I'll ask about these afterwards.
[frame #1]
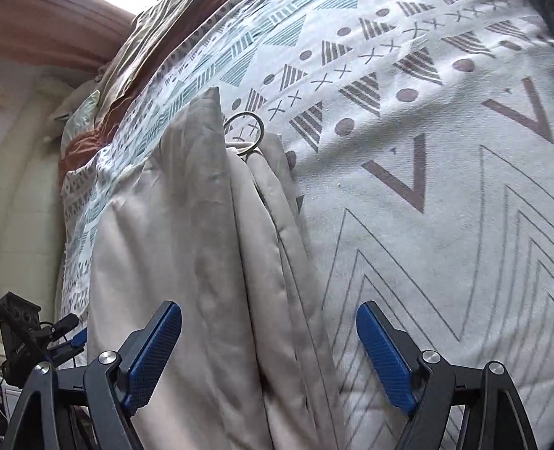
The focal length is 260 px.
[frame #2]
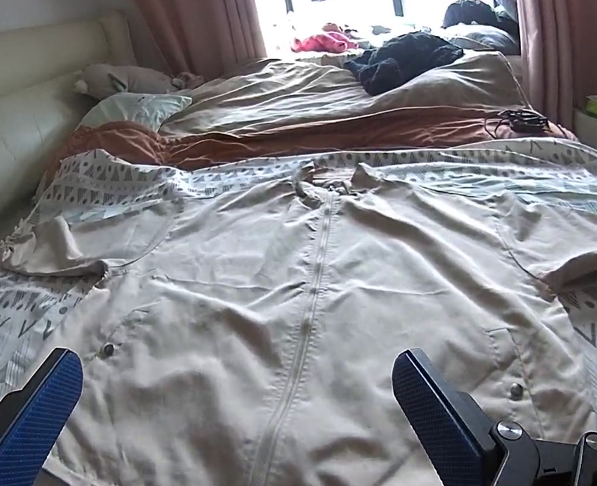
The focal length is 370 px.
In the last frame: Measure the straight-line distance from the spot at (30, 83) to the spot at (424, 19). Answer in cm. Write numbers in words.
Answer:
two hundred thirty-one centimetres
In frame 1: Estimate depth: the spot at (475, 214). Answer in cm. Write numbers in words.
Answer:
ten centimetres
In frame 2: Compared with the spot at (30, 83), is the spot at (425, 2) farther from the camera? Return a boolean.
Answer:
true
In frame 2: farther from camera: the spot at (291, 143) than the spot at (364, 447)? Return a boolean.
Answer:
true
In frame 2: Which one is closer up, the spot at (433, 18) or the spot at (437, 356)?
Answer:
the spot at (437, 356)
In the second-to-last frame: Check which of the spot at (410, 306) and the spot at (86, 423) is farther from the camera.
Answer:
the spot at (86, 423)
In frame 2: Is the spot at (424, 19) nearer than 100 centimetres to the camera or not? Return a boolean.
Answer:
false
